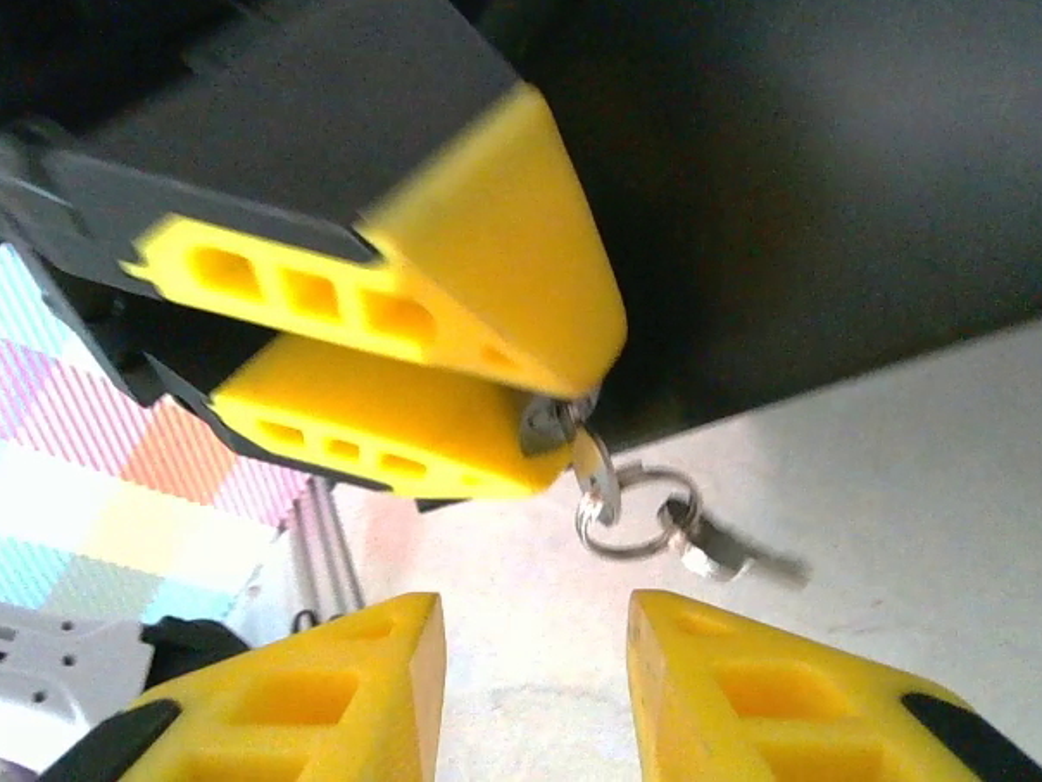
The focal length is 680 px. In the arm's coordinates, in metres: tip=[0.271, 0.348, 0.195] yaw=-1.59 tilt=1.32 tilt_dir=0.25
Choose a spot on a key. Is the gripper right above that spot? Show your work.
Key: pixel (596, 472)
Going straight down, the gripper lands: below the picture
Gap right in the picture ≈ 0.010 m
Gap up in the picture ≈ 0.023 m
Picture right, in the arm's axes = (cos(yaw), sin(yaw)) = (cos(-1.59), sin(-1.59)) = (-0.019, -1.000)
Picture up, in the arm's axes = (-sin(yaw), cos(yaw)) = (1.000, -0.019)
Move = gap right × picture right + gap up × picture up = 0.010 × (-0.019, -1.000) + 0.023 × (1.000, -0.019) = (0.023, -0.010) m
Goal = tip + move = (0.271, 0.348) + (0.023, -0.010) = (0.294, 0.338) m
Length of the move = √(0.023² + (-0.010)²) = 0.025 m
Lined up (within 0.02 m)? 0.025 ≥ 0.02, so no
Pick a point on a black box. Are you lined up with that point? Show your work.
Black box: pixel (808, 178)
Going straight down, the gripper lands: below the picture
Gap right in the picture ≈ 0.057 m
Gap up in the picture ≈ 0.036 m
Picture right, in the arm's axes = (cos(yaw), sin(yaw)) = (cos(-1.59), sin(-1.59)) = (-0.019, -1.000)
Picture up, in the arm's axes = (-sin(yaw), cos(yaw)) = (1.000, -0.019)
Move = gap right × picture right + gap up × picture up = 0.057 × (-0.019, -1.000) + 0.036 × (1.000, -0.019) = (0.035, -0.058) m
Goal = tip + move = (0.271, 0.348) + (0.035, -0.058) = (0.306, 0.290) m
Length of the move = √(0.035² + (-0.058)²) = 0.068 m
Lined up (within 0.02 m)? 0.068 ≥ 0.02, so no
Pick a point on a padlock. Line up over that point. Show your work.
Padlock: pixel (542, 423)
Going straight down, the gripper lands: below the picture
Gap right in the picture ≈ 0.004 m
Gap up in the picture ≈ 0.031 m
Picture right, in the arm's axes = (cos(yaw), sin(yaw)) = (cos(-1.59), sin(-1.59)) = (-0.019, -1.000)
Picture up, in the arm's axes = (-sin(yaw), cos(yaw)) = (1.000, -0.019)
Move = gap right × picture right + gap up × picture up = 0.004 × (-0.019, -1.000) + 0.031 × (1.000, -0.019) = (0.031, -0.005) m
Goal = tip + move = (0.271, 0.348) + (0.031, -0.005) = (0.302, 0.343) m
Length of the move = √(0.031² + (-0.005)²) = 0.031 m
Lined up before the move (within 0.02 m)? 0.031 ≥ 0.02, so no
